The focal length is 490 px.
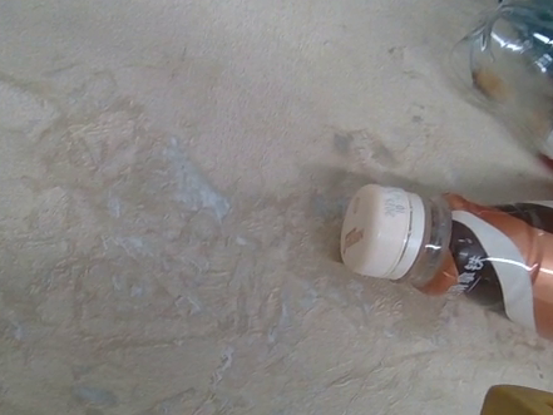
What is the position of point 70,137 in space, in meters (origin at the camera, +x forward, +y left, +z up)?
(0.164, 0.071, 0.024)

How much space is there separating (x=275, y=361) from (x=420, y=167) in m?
0.11

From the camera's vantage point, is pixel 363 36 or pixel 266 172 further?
pixel 363 36

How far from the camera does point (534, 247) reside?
0.17 m

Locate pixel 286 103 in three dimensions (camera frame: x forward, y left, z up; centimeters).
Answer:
(20.4, -0.4, 4.2)

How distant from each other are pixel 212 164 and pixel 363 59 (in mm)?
94

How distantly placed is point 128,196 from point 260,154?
54mm

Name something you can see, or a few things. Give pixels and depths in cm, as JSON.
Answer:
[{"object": "brown bottle", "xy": [508, 267], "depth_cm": 16.7}]

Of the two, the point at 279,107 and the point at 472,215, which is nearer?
the point at 472,215

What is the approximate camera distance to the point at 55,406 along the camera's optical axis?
13.4 cm

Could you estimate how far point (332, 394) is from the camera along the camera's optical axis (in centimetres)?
16.8

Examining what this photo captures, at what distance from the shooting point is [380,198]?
16.6cm

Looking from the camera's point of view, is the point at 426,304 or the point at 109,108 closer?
the point at 109,108

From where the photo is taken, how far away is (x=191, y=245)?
16.7 centimetres

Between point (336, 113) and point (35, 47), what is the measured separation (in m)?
0.12

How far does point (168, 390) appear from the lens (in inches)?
5.82

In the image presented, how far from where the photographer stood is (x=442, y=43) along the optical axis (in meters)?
0.25

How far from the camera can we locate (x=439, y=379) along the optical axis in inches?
7.32
